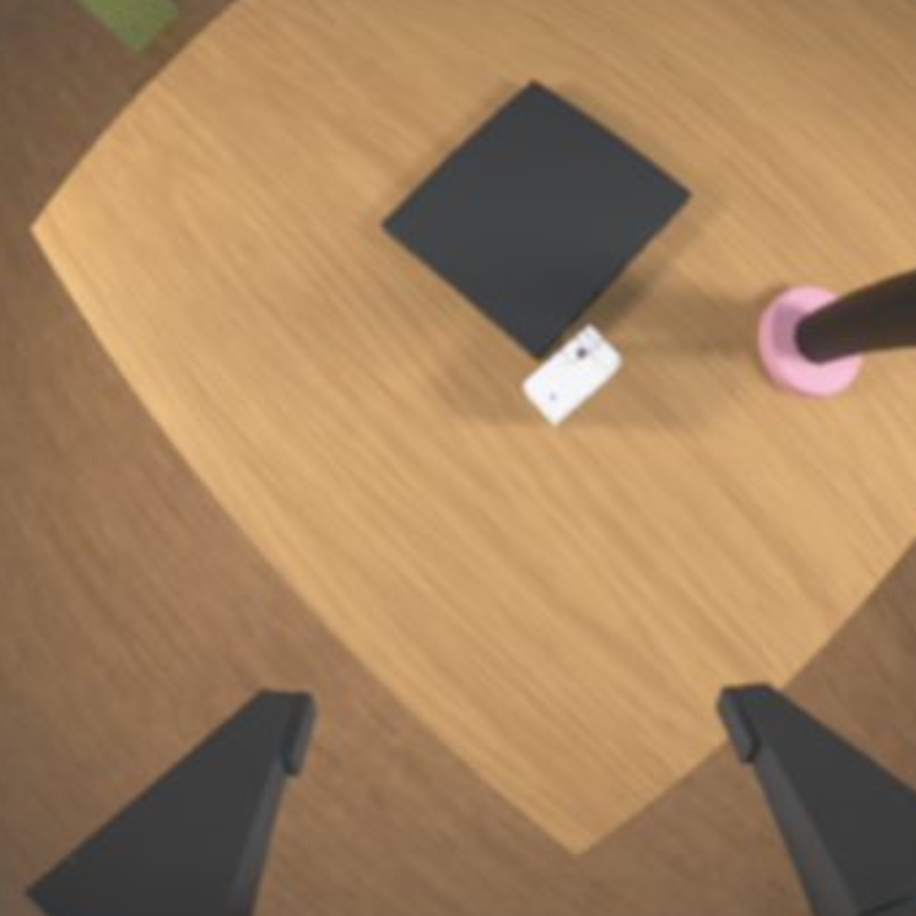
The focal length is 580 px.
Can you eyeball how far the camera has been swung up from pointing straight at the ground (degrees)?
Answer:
approximately 9°
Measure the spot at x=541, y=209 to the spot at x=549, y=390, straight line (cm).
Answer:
approximately 16 cm
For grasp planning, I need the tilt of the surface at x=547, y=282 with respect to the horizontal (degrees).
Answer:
approximately 0°
